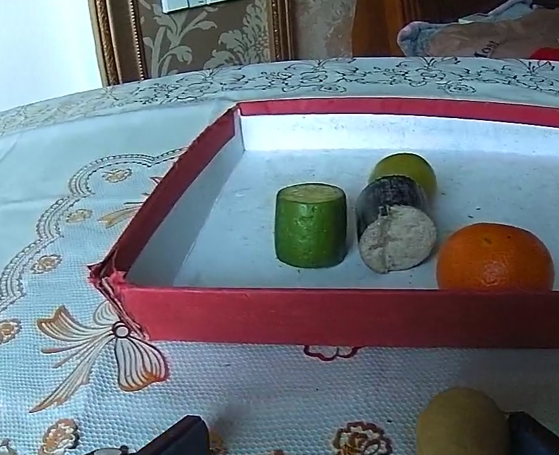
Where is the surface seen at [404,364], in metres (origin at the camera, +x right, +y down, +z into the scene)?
(0.044, 0.048, 0.174)

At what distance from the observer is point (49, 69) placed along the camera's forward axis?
76.5 centimetres

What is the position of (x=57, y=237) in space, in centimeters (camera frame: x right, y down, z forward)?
(-13.0, 0.3, 28.3)

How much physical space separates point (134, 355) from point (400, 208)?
0.120 m

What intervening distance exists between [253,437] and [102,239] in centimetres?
15.9

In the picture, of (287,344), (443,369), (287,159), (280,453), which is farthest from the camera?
(287,159)

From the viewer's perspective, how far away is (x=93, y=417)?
0.552 feet

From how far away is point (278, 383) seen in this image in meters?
0.174

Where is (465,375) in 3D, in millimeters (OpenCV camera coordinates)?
(64, 51, 166)

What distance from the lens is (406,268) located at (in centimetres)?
21.7

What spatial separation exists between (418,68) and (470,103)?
0.230 meters

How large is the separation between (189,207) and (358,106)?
0.131m

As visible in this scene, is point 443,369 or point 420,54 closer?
point 443,369

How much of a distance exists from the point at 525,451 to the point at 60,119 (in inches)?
20.45

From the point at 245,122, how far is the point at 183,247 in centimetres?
12.0

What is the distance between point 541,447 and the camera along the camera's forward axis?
0.317ft

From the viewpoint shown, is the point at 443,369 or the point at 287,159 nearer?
the point at 443,369

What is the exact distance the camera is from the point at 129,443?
158mm

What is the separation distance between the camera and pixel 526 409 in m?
0.149

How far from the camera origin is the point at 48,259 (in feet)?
0.867

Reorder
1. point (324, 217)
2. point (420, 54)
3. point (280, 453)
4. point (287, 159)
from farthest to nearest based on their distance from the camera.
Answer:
point (420, 54) > point (287, 159) > point (324, 217) > point (280, 453)

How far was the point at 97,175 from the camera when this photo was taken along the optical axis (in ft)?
1.160
